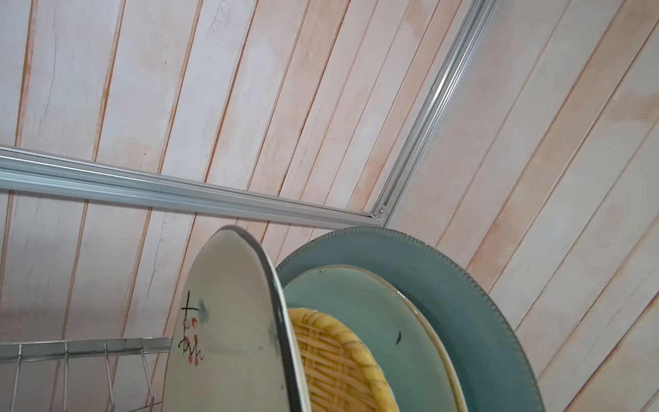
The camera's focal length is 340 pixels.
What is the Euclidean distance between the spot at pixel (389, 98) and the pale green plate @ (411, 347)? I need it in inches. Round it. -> approx. 23 in
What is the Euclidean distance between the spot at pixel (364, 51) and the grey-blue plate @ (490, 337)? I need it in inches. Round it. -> approx. 21 in
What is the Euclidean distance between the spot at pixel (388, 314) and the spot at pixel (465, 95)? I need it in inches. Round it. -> approx. 26 in
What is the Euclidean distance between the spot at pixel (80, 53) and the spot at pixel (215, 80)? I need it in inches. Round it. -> approx. 6 in
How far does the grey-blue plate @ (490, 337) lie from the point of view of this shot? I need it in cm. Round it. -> approx. 16 cm
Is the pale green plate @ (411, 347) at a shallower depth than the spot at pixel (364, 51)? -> yes
